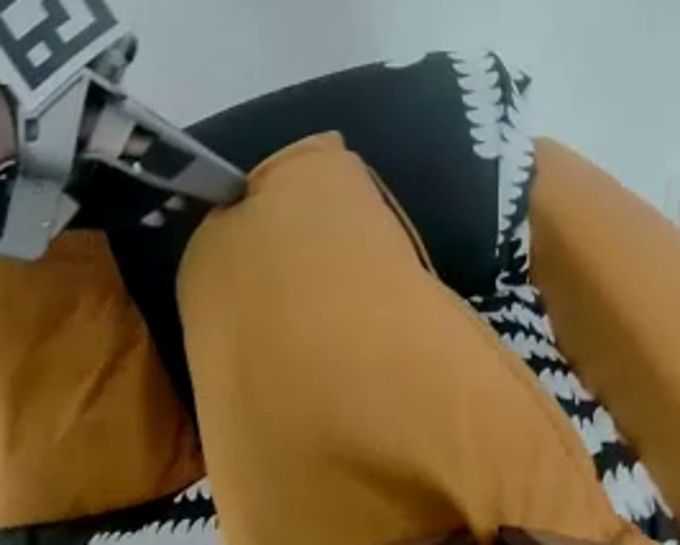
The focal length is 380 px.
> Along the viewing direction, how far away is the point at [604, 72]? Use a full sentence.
In camera coordinates, the point at [604, 72] has a depth of 16.2 inches.
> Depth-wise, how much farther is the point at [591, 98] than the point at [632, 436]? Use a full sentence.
Measured from the camera, the point at [591, 98] sits behind the point at [632, 436] by 8.4 inches.
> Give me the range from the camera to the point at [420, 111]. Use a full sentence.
The photo places the point at [420, 111] at a depth of 15.7 inches.
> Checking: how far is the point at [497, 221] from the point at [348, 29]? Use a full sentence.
Measured in 3D, the distance from the point at [497, 221] to the point at [348, 29] is 10.7 inches.
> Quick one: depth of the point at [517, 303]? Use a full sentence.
The range from the camera to the point at [517, 303] is 16.4 inches.
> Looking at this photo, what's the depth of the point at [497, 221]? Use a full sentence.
The distance between the lens and the point at [497, 221] is 16.2 inches.
